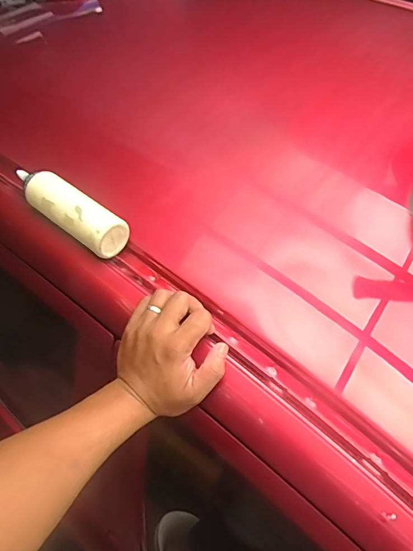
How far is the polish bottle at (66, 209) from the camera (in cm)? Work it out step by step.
Endpoints: (17, 170), (122, 249)
Real size ~ 17.0 cm
Size in the image = sqrt((122 - 17)**2 + (249 - 170)**2) = 131 px
Focal length ~ 410 px
Distance from the camera = focal length * real size / size in the image = 410 * 17.0 / 131 = 53.2 cm
